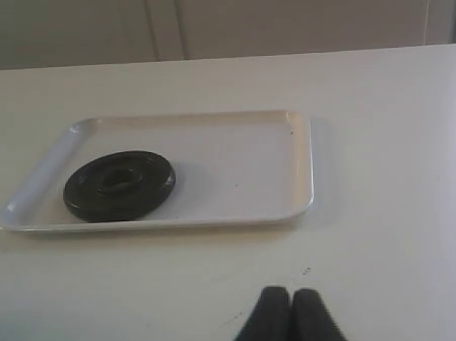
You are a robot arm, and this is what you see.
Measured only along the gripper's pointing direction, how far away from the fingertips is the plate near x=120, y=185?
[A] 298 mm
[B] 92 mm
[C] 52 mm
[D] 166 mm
[A]

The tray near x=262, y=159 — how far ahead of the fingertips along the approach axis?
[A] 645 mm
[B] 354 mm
[B]

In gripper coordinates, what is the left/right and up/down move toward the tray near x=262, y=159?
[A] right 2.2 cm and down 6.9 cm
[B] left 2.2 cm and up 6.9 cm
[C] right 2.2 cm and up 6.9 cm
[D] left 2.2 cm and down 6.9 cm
[D]

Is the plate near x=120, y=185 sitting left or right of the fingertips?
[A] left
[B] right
[A]

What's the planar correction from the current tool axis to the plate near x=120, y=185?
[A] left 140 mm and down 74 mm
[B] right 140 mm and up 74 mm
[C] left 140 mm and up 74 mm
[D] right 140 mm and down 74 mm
[A]

